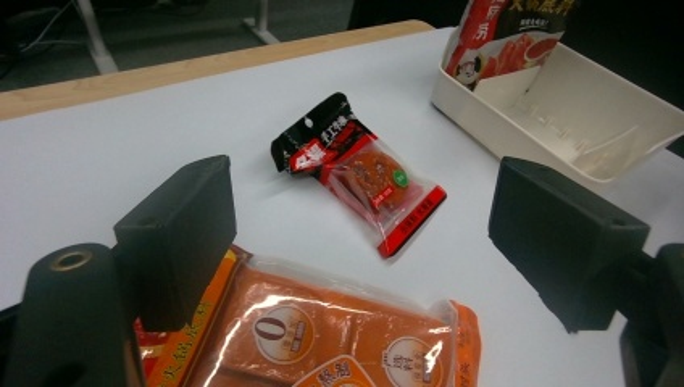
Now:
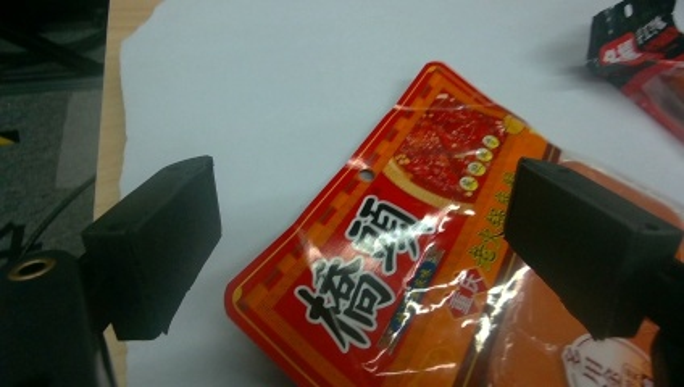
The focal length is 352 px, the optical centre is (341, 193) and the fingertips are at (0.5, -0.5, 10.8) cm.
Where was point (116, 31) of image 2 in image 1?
out of view
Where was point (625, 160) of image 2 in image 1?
[313, 248]
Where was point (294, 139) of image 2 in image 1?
out of view
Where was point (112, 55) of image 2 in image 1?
out of view
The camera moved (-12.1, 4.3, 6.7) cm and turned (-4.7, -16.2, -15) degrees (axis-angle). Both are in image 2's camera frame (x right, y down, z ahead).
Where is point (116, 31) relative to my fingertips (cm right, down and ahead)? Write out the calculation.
Same point in image 1: out of view, so can't triangulate
Depth: about 22.7 cm
Right of the camera: about -14.7 cm
Down from the camera: about -10.6 cm
From the fingertips = (right, down, depth) - fingertips = (-14.7, -10.6, 22.7) - (0.5, -0.5, 10.8) = (-15.2, -10.1, 11.9) cm
Is that point where the fingertips would close? no
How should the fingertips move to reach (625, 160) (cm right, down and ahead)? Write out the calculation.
Same point in image 1: (313, 248)
Lens distortion: small
With the camera's turn undone = (313, 248) rotated by (4.7, 16.2, 15) degrees = (403, 223)
Disparity in x = 403 - 625 = -222 px
Pixels from centre = 403 - 341 = 62 px
Depth = (focal length * move right - pixels from centre * move ahead) / disparity = (352 * (-12.1) - 62 * 6.7) / (-222) = (-4259.2 - 415.4) / (-222) = -4674.6 / (-222) = 21.1 cm
Right of the camera: about 17.2 cm
Down from the camera: about -2.0 cm
From the fingertips = (right, down, depth) - fingertips = (17.2, -2.0, 21.1) - (0.5, -0.5, 10.8) = (16.7, -1.5, 10.3) cm
Is that point where the fingertips would close? no
